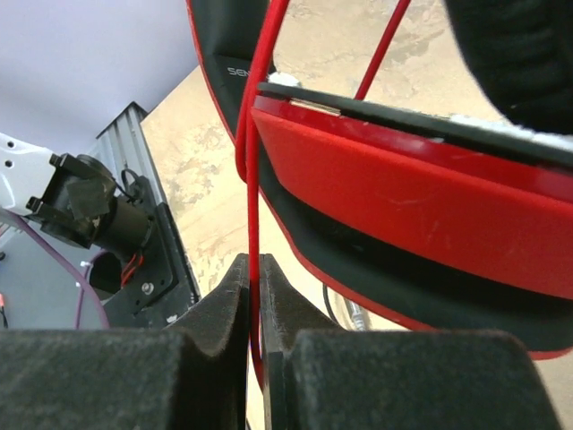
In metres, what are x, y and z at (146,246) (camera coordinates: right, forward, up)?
(-0.172, 0.466, -0.039)

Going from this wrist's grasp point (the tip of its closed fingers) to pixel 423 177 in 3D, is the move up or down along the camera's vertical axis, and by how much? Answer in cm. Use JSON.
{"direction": "up", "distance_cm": 2.5}

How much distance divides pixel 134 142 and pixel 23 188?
0.295 m

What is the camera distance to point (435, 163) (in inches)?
2.88

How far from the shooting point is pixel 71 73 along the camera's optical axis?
1.950 ft

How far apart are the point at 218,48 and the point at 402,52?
13.01 inches

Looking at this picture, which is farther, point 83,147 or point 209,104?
point 83,147

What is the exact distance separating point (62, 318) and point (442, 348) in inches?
23.09

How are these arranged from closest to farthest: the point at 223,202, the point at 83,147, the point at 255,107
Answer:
the point at 255,107 < the point at 223,202 < the point at 83,147

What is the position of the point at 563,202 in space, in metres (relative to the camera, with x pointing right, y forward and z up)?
(0.047, 0.069, 0.002)

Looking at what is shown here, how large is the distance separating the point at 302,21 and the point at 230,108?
0.457m

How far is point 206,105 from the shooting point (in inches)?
22.02

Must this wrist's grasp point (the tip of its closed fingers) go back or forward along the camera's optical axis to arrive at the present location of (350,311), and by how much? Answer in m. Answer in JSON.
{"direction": "forward", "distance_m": 0.167}

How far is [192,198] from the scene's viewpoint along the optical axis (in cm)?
48.5

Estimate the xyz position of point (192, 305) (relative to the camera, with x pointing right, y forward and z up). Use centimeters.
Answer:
(-10.0, 40.5, -9.5)

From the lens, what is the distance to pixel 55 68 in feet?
1.899

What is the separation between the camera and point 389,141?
0.077 m

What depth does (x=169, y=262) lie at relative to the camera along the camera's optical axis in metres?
0.440

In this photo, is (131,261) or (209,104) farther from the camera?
(209,104)

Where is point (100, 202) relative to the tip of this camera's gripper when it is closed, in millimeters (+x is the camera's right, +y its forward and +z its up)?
(-181, 242, 31)

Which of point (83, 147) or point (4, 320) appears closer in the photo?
point (4, 320)

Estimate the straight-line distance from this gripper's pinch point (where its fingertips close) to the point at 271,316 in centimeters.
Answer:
6.4

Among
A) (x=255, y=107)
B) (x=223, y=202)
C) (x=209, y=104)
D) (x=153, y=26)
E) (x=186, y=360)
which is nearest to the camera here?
(x=186, y=360)

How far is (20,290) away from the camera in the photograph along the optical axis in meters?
0.596

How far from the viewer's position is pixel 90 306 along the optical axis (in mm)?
486

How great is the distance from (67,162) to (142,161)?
21.5 centimetres

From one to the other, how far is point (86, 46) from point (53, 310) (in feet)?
1.312
